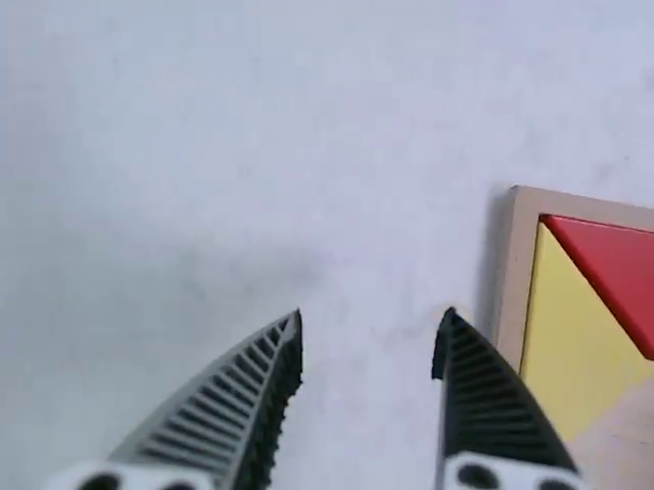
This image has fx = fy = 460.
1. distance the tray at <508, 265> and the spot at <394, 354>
0.051 metres
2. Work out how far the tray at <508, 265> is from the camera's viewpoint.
0.165 metres
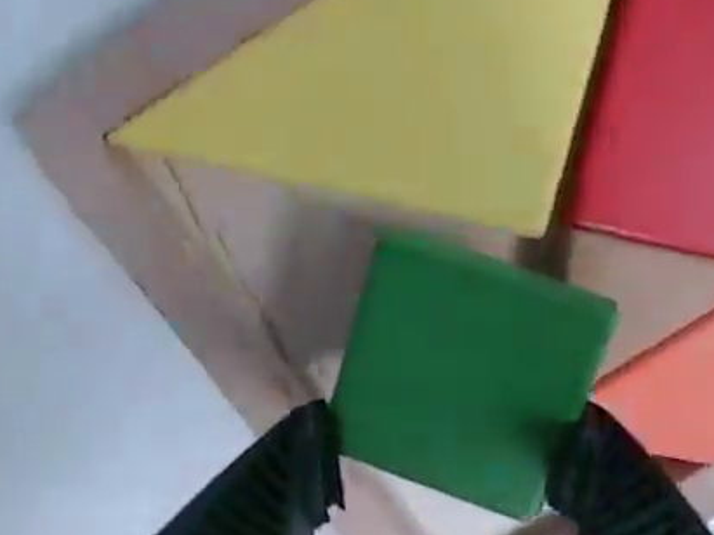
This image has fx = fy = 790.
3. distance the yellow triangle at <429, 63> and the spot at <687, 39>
0.042 metres
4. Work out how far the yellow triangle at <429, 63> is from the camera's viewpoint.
0.128 metres
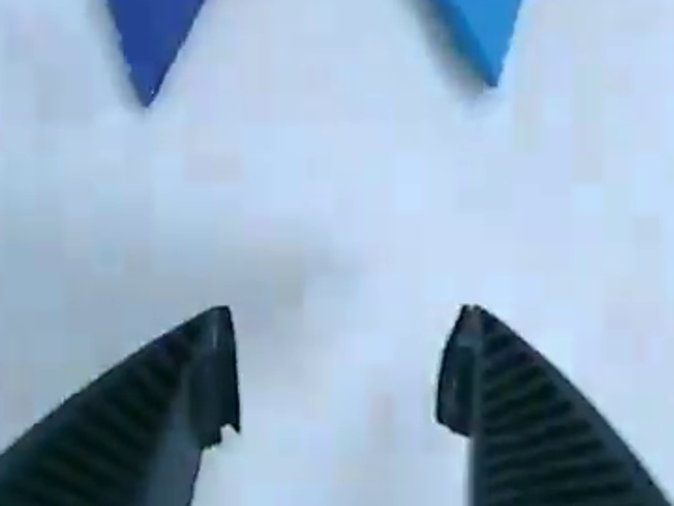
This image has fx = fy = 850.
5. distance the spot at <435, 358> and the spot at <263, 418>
0.035 metres
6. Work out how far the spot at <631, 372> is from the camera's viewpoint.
0.168 metres
